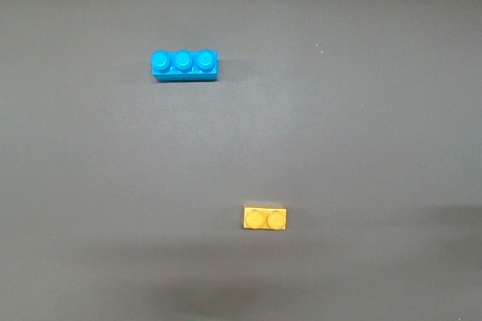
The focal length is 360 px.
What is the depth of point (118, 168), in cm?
57.3
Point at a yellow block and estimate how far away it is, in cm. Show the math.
Pixel: (259, 217)
Edge pixels: (243, 217), (285, 219)
Apparent size = sqrt((285 - 243)^2 + (219 - 217)^2) = 42 px
True size ≈ 6.1 cm
Distance = focal length * true size / apparent size = 360 * 6.1 / 42 = 52.3 cm
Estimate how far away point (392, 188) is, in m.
0.56
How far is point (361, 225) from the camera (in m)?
0.57
